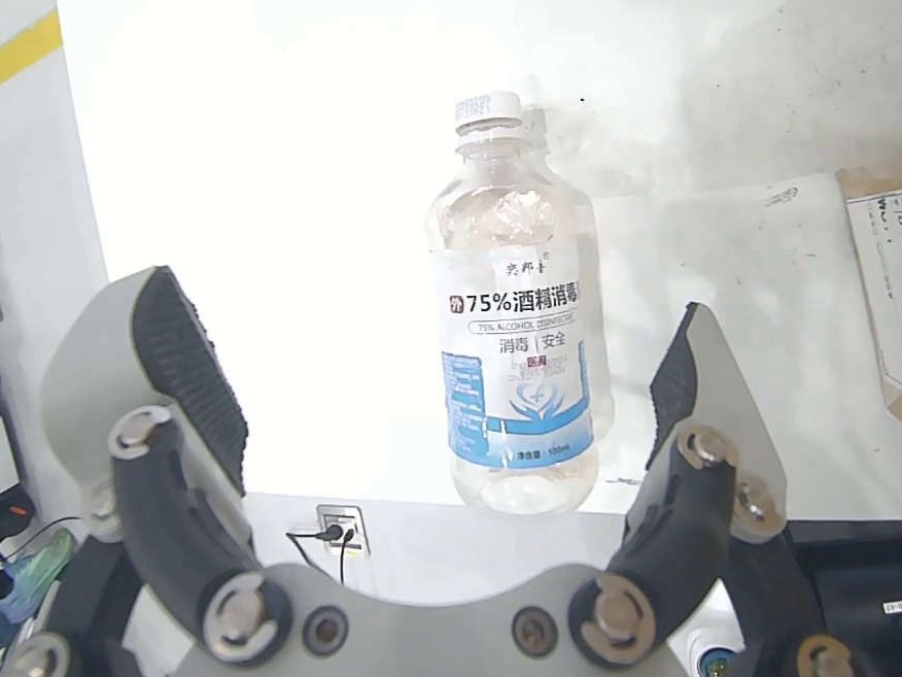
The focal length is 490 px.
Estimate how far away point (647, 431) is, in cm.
23.9
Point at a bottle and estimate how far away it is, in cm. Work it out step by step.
Pixel: (516, 296)
Endpoints: (496, 93), (537, 516)
Size in pixels = sqrt((537 - 496)^2 + (516 - 93)^2) = 425 px
Actual size: about 17.4 cm
Depth = focal length * actual size / size in pixels = 490 * 17.4 / 425 = 20.1 cm
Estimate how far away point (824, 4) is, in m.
0.176
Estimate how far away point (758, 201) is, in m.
0.207
